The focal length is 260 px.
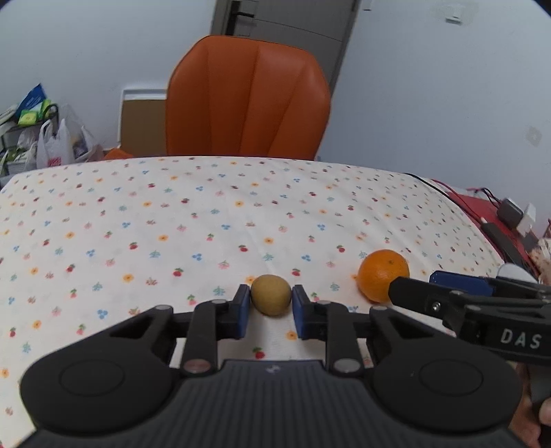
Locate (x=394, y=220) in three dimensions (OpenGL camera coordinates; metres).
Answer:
(0.150, 0.011, -0.291)

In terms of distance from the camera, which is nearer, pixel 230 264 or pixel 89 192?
pixel 230 264

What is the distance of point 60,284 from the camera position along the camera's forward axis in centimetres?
13.9

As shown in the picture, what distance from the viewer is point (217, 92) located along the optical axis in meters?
0.681

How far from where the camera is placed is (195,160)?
0.985 feet

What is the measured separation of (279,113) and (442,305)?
75.7cm

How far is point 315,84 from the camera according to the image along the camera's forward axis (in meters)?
0.675

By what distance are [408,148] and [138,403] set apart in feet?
4.254

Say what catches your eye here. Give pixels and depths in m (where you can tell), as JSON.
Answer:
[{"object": "small yellow-brown fruit", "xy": [270, 302], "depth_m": 0.154}, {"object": "flowered tablecloth", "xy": [206, 220], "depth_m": 0.224}, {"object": "charger", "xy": [513, 214]}, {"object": "orange chair", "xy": [248, 100], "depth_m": 0.733}]

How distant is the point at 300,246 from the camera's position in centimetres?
22.4

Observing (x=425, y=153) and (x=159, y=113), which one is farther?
(x=159, y=113)

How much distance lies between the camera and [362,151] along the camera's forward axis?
1.396m

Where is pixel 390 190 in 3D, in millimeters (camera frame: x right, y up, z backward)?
(178, 59, -355)

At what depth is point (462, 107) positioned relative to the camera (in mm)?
722

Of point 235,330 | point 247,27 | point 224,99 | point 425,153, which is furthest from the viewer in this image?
point 247,27

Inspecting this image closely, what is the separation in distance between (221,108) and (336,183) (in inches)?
21.65

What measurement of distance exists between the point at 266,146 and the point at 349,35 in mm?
1297

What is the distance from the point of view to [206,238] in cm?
20.7
